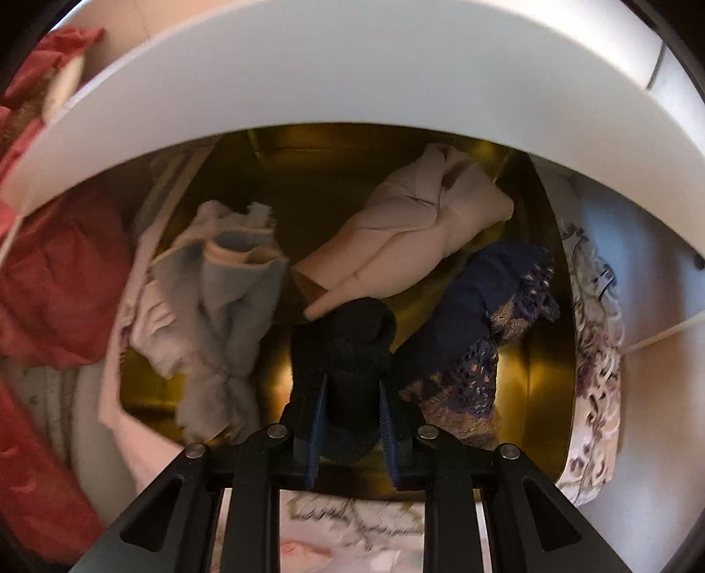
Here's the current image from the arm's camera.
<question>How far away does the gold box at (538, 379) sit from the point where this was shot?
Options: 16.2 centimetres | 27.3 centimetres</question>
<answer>16.2 centimetres</answer>
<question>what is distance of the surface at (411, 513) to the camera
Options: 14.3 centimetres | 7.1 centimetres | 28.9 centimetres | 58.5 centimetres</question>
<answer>14.3 centimetres</answer>
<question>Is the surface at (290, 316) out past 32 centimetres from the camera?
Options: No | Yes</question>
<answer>No</answer>
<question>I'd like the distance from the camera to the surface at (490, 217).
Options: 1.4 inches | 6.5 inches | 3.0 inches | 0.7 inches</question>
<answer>6.5 inches</answer>
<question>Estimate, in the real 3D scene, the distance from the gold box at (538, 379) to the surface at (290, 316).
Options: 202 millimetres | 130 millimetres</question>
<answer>202 millimetres</answer>
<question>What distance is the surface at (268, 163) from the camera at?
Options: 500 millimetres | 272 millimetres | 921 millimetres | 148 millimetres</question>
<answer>272 millimetres</answer>
